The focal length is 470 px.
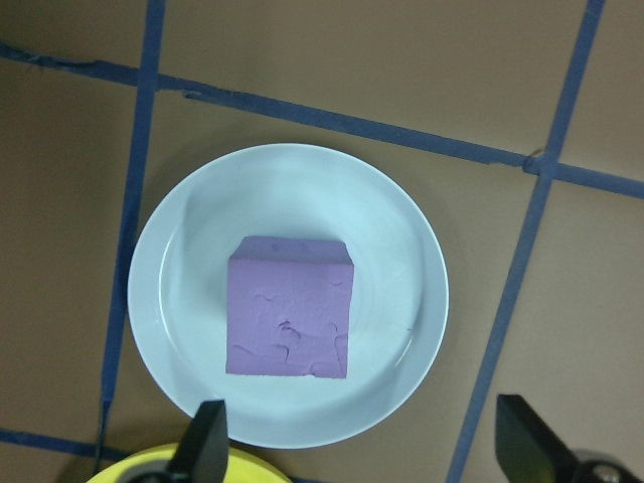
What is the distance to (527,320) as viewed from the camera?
0.299m

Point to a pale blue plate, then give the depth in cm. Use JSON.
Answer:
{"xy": [404, 253], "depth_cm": 28.1}

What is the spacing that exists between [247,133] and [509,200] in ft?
0.532

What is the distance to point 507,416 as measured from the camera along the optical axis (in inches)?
5.40

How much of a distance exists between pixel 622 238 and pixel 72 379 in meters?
0.358

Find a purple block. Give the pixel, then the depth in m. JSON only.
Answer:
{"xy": [290, 307], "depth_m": 0.224}

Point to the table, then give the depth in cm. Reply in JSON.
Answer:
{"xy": [303, 59], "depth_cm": 26.1}

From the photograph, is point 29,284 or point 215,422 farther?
point 29,284

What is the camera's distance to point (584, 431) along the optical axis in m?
0.318

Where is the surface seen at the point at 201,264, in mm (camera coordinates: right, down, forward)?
(-74, 14, 279)

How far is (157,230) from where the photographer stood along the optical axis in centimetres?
26.7

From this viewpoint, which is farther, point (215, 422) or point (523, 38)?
point (523, 38)

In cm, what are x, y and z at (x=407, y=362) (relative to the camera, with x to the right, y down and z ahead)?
(5.1, 7.7, 29.4)

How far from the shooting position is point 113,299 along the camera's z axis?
286 millimetres

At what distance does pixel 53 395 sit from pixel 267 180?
7.75 inches

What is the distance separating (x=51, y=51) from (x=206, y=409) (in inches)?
8.89

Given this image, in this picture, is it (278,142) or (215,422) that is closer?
(215,422)

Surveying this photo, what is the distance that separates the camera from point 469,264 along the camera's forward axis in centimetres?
29.0

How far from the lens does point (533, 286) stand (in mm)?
295

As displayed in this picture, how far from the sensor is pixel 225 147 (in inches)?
10.62
